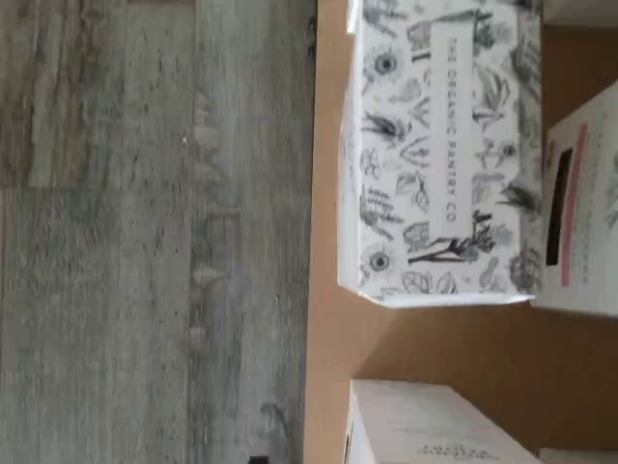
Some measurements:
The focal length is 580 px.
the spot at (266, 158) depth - 46.0 cm
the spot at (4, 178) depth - 45.3 cm
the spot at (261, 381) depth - 45.1 cm
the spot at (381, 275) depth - 20.1 cm
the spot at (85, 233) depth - 45.2 cm
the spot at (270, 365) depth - 45.2 cm
